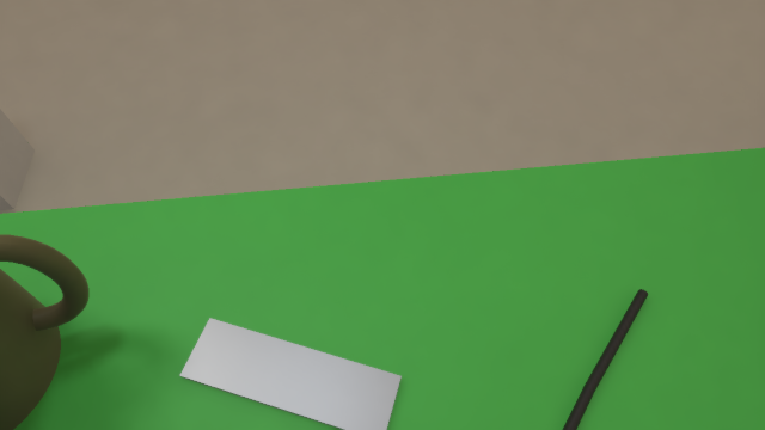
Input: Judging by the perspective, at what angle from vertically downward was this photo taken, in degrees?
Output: 34
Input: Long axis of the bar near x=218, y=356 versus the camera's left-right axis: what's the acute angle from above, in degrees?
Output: 17
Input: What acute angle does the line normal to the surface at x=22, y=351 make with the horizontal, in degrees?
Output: 2
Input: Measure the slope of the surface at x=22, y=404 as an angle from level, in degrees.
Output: 88
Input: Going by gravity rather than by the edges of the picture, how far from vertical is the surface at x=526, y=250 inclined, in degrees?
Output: 90
